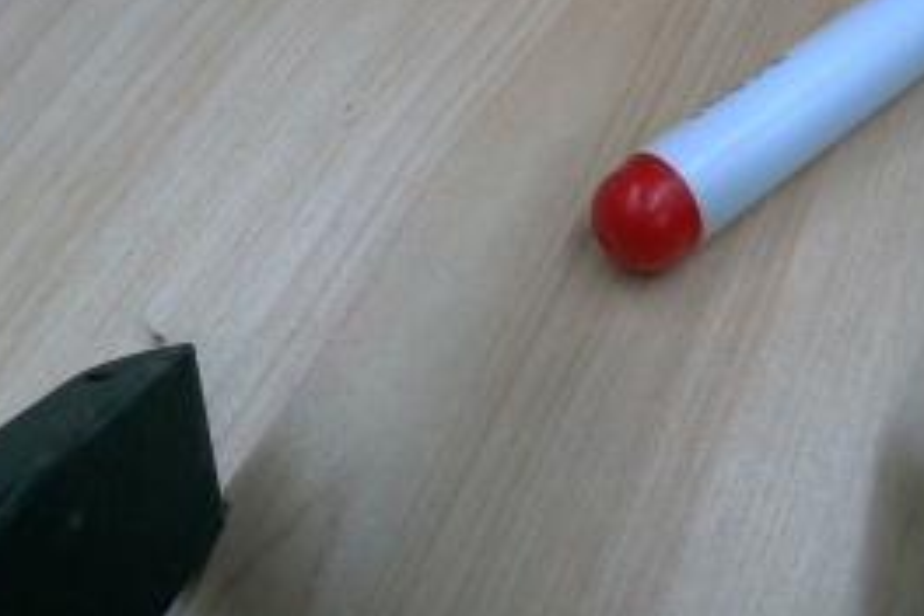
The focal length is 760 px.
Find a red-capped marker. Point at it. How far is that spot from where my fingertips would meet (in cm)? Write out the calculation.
Where the fingertips would meet: at (596, 409), depth ≈ 11.2 cm
Red-capped marker: at (694, 176), depth ≈ 9.8 cm
Ahead = object depth - fingertip depth = 9.8 - 11.2 = -1.4 cm
Right of the fingertips ≈ 1.2 cm
Down from the fingertips ≈ -3.0 cm
Distance = sqrt(ahead^2 + right^2 + down^2) = sqrt((-1.4)^2 + 1.2^2 + (-3.0)^2) = 3.5 cm
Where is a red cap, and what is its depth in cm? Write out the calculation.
Position in the image: (645, 211)
Opposite edges: (602, 247), (684, 186)
Span in pixels = sqrt((684 - 602)^2 + (247 - 186)^2) = 102 px
Physical span ≈ 1.3 cm
Depth = focal length * physical span / span in pixels = 760 * 1.3 / 102 = 9.7 cm
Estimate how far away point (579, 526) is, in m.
0.095
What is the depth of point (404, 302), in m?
0.106
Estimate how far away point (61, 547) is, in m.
0.058
